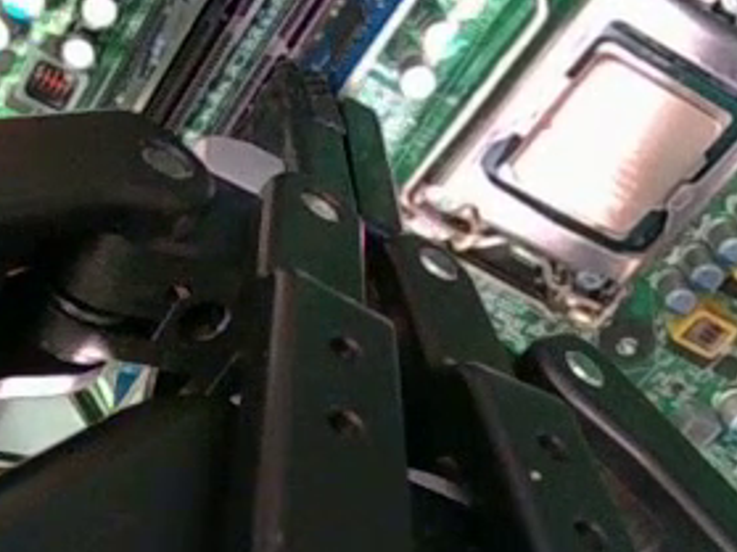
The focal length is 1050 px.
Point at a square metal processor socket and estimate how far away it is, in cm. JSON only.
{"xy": [624, 136], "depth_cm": 19.3}
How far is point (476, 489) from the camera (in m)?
0.09
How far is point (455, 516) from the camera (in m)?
0.09
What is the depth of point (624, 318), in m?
0.22
